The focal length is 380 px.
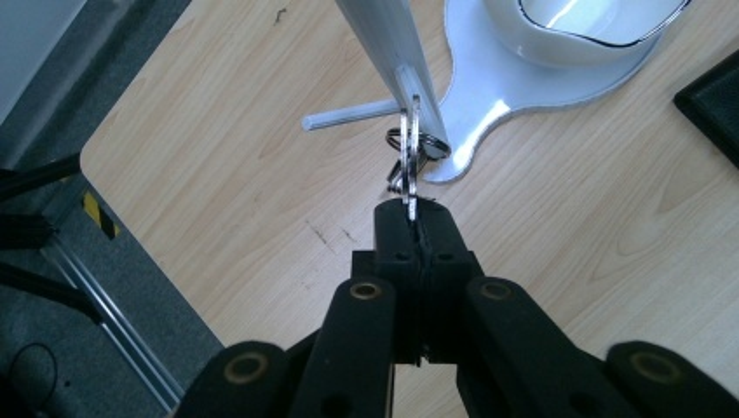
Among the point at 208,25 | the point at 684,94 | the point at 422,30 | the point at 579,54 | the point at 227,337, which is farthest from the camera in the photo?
the point at 208,25

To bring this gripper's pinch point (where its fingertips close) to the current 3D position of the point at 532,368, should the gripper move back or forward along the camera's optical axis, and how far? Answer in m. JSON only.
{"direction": "back", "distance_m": 0.060}

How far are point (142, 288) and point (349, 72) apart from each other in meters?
1.096

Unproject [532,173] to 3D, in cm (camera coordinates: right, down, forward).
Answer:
(13.3, -2.9, 30.8)

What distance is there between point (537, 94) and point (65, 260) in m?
1.476

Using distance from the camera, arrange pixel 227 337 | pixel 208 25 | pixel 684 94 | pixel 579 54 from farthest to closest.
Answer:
1. pixel 208 25
2. pixel 227 337
3. pixel 684 94
4. pixel 579 54

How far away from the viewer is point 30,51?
112.1 centimetres

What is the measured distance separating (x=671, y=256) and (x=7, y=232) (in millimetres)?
1549

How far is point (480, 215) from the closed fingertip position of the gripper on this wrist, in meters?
0.219

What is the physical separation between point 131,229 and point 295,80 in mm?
239

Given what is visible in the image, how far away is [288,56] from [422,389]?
13.06 inches

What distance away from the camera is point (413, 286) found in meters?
0.080

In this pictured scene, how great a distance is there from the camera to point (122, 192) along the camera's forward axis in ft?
1.350

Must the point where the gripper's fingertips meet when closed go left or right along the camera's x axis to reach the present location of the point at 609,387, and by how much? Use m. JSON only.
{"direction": "right", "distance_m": 0.022}

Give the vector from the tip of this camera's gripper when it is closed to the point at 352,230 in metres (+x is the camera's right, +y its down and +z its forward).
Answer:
(-0.025, 0.012, 0.230)

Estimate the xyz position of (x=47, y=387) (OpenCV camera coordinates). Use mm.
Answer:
(-1046, 579, 1222)

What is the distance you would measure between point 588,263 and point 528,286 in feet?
0.157

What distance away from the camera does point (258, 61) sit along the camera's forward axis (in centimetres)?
37.8

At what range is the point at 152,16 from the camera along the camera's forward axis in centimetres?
118.2

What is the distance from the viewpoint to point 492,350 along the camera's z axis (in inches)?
2.40

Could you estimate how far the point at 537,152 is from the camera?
30.8cm

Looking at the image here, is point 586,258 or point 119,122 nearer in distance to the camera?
point 586,258

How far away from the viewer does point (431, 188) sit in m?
0.328

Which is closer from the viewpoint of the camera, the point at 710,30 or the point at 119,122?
the point at 710,30

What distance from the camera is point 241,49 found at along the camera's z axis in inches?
15.10

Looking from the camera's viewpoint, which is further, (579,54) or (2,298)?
(2,298)

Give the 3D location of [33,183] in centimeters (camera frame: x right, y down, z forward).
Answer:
(-97.1, -7.4, 108.5)
